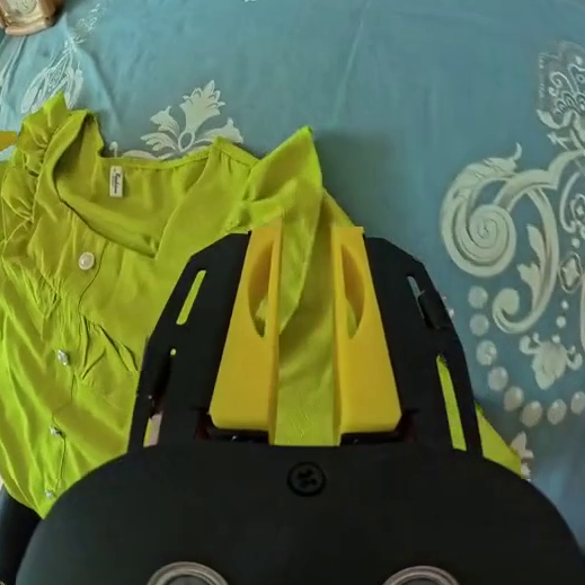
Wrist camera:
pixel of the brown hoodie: Brown hoodie not visible
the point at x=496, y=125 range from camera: 0.227m
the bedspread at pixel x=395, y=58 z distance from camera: 0.248m
